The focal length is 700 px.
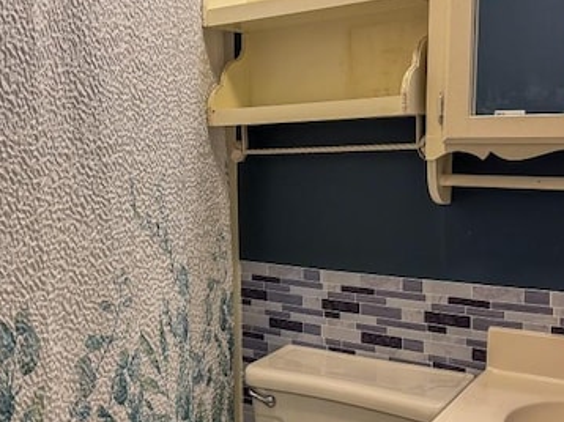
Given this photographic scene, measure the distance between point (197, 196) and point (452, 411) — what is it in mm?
763

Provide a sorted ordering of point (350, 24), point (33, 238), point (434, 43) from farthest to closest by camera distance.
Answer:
point (350, 24) → point (434, 43) → point (33, 238)

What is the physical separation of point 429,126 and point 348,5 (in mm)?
316

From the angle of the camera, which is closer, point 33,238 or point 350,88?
point 33,238

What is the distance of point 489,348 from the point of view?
1.58 meters

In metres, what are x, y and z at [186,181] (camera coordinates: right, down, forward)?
(-0.23, -0.07, 1.66)

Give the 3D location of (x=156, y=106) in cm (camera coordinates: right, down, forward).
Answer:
(-28, -23, 153)

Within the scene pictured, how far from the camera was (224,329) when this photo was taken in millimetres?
1859

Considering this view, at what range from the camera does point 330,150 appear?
1736 millimetres

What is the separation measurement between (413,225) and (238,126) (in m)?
0.53

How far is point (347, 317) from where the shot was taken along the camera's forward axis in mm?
1792

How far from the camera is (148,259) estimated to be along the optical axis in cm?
152

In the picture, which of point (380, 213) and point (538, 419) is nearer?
point (538, 419)

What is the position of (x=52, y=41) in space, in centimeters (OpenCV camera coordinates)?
(-41, -30, 125)

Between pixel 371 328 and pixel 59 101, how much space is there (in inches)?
37.0

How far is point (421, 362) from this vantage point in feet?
5.55

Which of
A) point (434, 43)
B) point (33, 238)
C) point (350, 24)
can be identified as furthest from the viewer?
point (350, 24)

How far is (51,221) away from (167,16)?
0.57 m

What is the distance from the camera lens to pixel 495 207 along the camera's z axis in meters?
1.58

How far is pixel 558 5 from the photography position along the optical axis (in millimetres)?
1332

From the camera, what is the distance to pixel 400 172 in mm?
1688

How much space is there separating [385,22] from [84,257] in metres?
0.87

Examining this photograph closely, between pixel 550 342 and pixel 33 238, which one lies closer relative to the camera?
pixel 33 238
